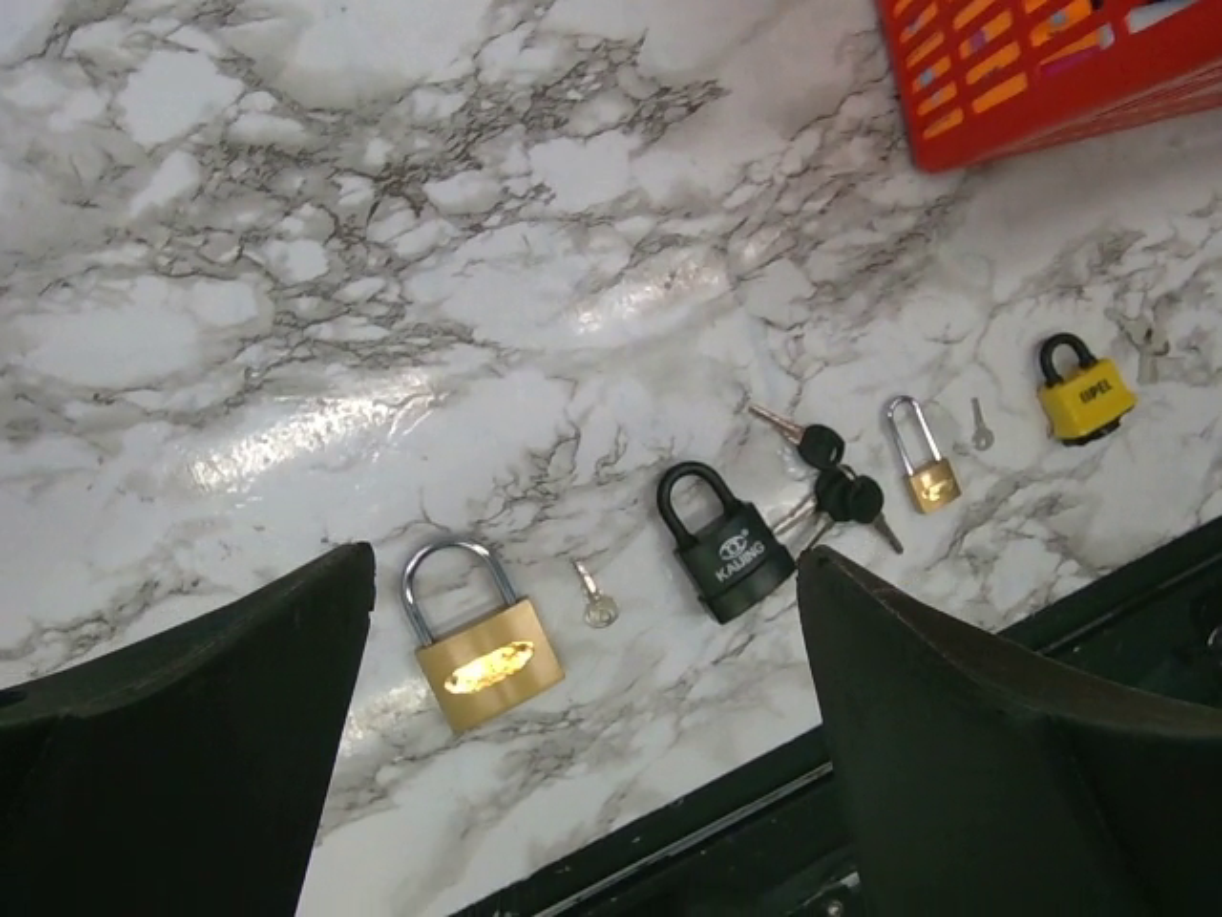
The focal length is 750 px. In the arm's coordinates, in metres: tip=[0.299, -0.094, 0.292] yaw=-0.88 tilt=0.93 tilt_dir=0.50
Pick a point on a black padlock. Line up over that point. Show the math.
Black padlock: pixel (736, 562)
Going straight down, the gripper lands at: (488, 517)
Gap right in the picture ~ 0.134 m
Gap up in the picture ~ -0.026 m
Picture right, in the arm's axes = (cos(yaw), sin(yaw)) = (cos(-0.88), sin(-0.88)) = (0.637, -0.771)
Picture up, in the arm's axes = (-sin(yaw), cos(yaw)) = (0.771, 0.637)
Move = gap right * picture right + gap up * picture up = 0.134 * (0.637, -0.771) + (-0.026) * (0.771, 0.637) = (0.065, -0.120) m
Goal = tip + move = (0.299, -0.094) + (0.065, -0.120) = (0.364, -0.214) m
Length of the move = sqrt(0.065**2 + (-0.120)**2) = 0.136 m
Lined up before moving (within 0.02 m)? 0.136 >= 0.02, so no
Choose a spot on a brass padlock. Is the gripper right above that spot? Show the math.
Brass padlock: pixel (499, 660)
Going straight down, the gripper lands at: (488, 517)
Gap right in the picture ~ 0.005 m
Gap up in the picture ~ -0.076 m
Picture right, in the arm's axes = (cos(yaw), sin(yaw)) = (cos(-0.88), sin(-0.88)) = (0.637, -0.771)
Picture up, in the arm's axes = (-sin(yaw), cos(yaw)) = (0.771, 0.637)
Move = gap right * picture right + gap up * picture up = 0.005 * (0.637, -0.771) + (-0.076) * (0.771, 0.637) = (-0.055, -0.052) m
Goal = tip + move = (0.299, -0.094) + (-0.055, -0.052) = (0.244, -0.146) m
Length of the move = sqrt((-0.055)**2 + (-0.052)**2) = 0.076 m
Lined up (within 0.02 m)? 0.076 >= 0.02, so no
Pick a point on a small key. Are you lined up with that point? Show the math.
Small key: pixel (821, 447)
Going straight down, the gripper lands at: (488, 517)
Gap right in the picture ~ 0.196 m
Gap up in the picture ~ 0.039 m
Picture right, in the arm's axes = (cos(yaw), sin(yaw)) = (cos(-0.88), sin(-0.88)) = (0.637, -0.771)
Picture up, in the arm's axes = (-sin(yaw), cos(yaw)) = (0.771, 0.637)
Move = gap right * picture right + gap up * picture up = 0.196 * (0.637, -0.771) + 0.039 * (0.771, 0.637) = (0.155, -0.126) m
Goal = tip + move = (0.299, -0.094) + (0.155, -0.126) = (0.454, -0.220) m
Length of the move = sqrt(0.155**2 + (-0.126)**2) = 0.200 m
Lined up (within 0.02 m)? 0.200 >= 0.02, so no
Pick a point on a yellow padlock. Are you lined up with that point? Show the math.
Yellow padlock: pixel (1083, 402)
Going straight down, the gripper lands at: (488, 517)
Gap right in the picture ~ 0.366 m
Gap up in the picture ~ 0.068 m
Picture right, in the arm's axes = (cos(yaw), sin(yaw)) = (cos(-0.88), sin(-0.88)) = (0.637, -0.771)
Picture up, in the arm's axes = (-sin(yaw), cos(yaw)) = (0.771, 0.637)
Move = gap right * picture right + gap up * picture up = 0.366 * (0.637, -0.771) + 0.068 * (0.771, 0.637) = (0.286, -0.239) m
Goal = tip + move = (0.299, -0.094) + (0.286, -0.239) = (0.585, -0.333) m
Length of the move = sqrt(0.286**2 + (-0.239)**2) = 0.373 m
Lined up (within 0.02 m)? 0.373 >= 0.02, so no
